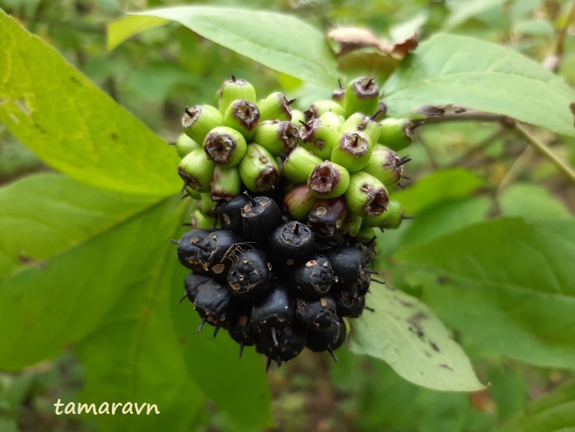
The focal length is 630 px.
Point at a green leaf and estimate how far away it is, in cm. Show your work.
Position in the image: (248, 38)
Opposite edges: (113, 24), (335, 57)
Span in the image = sqrt((335 - 113)^2 + (57 - 24)^2) = 224 px
Physical span: about 5.1 cm
Depth = focal length * physical span / span in the image = 630 * 5.1 / 224 = 14.3 cm
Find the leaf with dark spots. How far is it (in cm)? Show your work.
Position in the image: (411, 342)
Opposite edges: (367, 299), (479, 389)
Span in the image = sqrt((479 - 367)^2 + (389 - 299)^2) = 144 px
Physical span: about 3.0 cm
Depth = focal length * physical span / span in the image = 630 * 3.0 / 144 = 13.1 cm
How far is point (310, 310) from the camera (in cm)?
11.6
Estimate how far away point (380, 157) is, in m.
0.124
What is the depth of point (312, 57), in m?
0.149
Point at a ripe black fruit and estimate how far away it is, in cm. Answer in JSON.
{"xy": [213, 303], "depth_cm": 11.8}
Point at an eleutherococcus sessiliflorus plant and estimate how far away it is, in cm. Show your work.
Position in the image: (287, 214)
Opposite edges: (268, 365), (315, 102)
Span in the image = sqrt((315 - 268)^2 + (365 - 102)^2) = 267 px
Physical span: about 5.1 cm
Depth = focal length * physical span / span in the image = 630 * 5.1 / 267 = 12.0 cm
